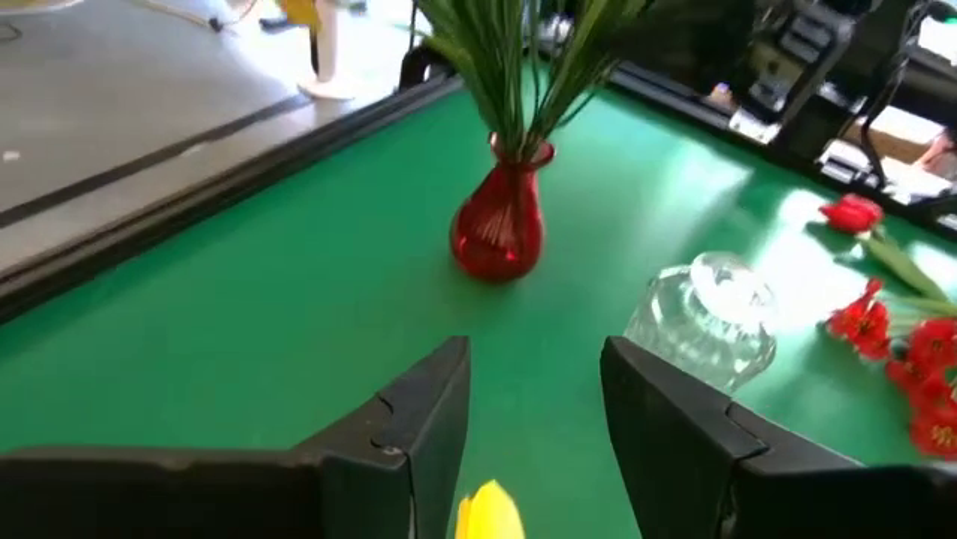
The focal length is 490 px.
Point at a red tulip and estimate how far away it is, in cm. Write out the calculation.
Location: (856, 214)
Edge pixels: (829, 225), (875, 204)
Span in pixels = √((875 - 829)² + (225 - 204)²) = 51 px
Actual span ≈ 4.8 cm
Distance from the camera = focal length · actual span / span in pixels = 490 · 4.8 / 51 = 46.1 cm
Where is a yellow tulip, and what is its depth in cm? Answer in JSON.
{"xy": [483, 515], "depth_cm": 21.5}
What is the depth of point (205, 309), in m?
0.284
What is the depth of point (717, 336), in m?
0.238
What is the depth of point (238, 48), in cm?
229.2
